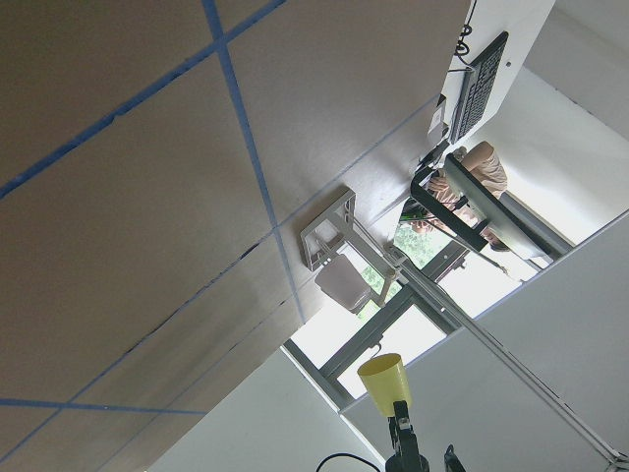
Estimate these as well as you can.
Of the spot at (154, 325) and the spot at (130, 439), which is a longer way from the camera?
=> the spot at (130, 439)
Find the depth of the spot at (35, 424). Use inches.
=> about 24.6 inches
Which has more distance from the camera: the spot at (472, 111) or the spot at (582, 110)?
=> the spot at (582, 110)
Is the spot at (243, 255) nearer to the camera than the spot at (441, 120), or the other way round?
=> the spot at (243, 255)
